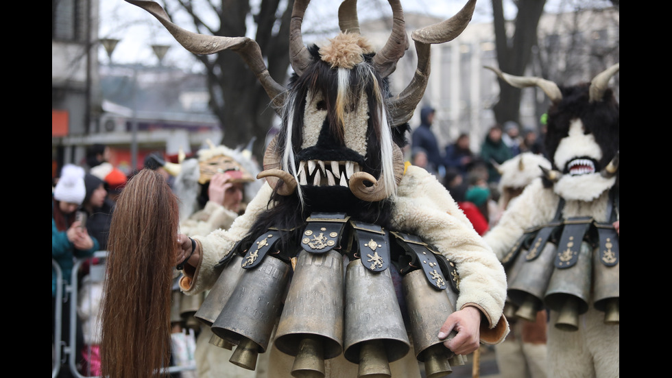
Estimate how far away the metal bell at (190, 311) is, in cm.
428.1
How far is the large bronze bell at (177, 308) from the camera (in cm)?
431.6
